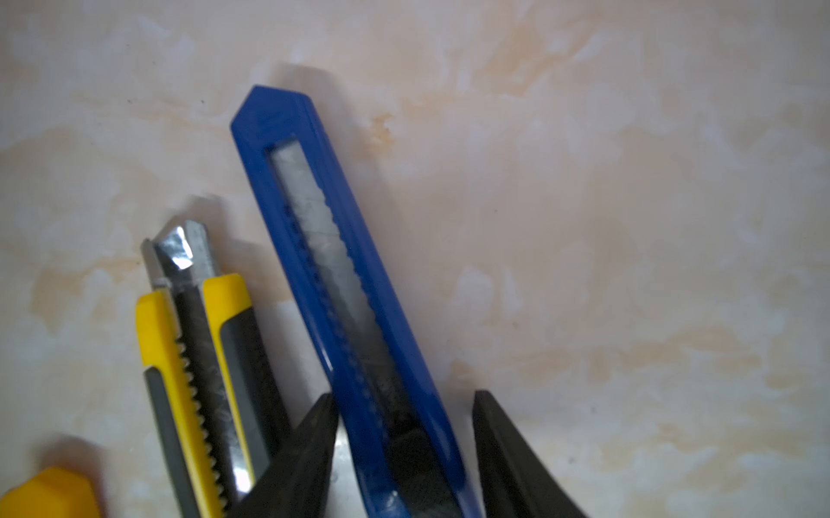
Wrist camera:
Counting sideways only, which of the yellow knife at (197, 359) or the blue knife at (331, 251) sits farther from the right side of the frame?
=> The yellow knife.
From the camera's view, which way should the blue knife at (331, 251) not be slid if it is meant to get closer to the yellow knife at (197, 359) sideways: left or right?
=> Right.
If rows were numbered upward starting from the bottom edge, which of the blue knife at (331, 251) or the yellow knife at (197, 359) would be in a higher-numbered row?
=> The blue knife.
